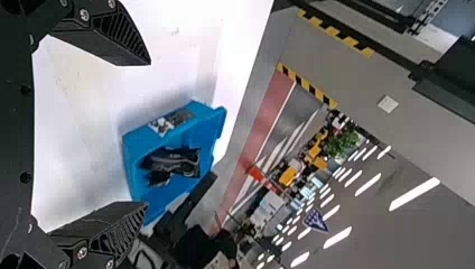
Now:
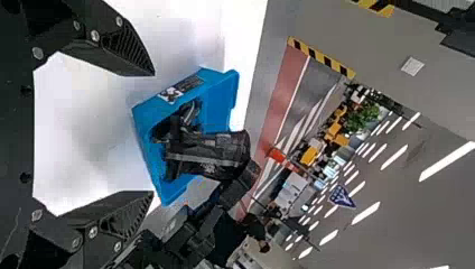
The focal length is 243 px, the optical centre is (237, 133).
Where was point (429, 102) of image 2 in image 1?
[401, 138]
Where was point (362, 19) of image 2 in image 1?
[346, 57]
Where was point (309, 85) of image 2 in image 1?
[294, 108]
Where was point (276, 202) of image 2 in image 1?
[251, 219]
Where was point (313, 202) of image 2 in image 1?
[287, 222]
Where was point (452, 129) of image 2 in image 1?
[419, 165]
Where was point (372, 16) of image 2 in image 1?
[355, 54]
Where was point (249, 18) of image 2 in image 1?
[241, 58]
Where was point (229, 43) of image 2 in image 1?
[220, 79]
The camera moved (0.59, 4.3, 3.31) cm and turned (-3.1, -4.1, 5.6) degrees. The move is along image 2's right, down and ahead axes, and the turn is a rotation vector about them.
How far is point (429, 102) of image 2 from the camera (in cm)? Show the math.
Same point in image 1: (401, 138)
Lens distortion: small
Without the rotation = (401, 138) rotated by (3.1, 4.1, -5.6) degrees = (427, 107)
Shift in y = 107 − 102 = 5 px, too small to triangulate
Estimated depth ≈ 207.2 cm
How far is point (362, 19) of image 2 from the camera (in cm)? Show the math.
Same point in image 1: (346, 57)
Lens distortion: small
Without the rotation = (346, 57) rotated by (3.1, 4.1, -5.6) degrees = (361, 28)
Shift in y = 28 − 19 = 9 px, too small to triangulate
Estimated depth ≈ 205.9 cm
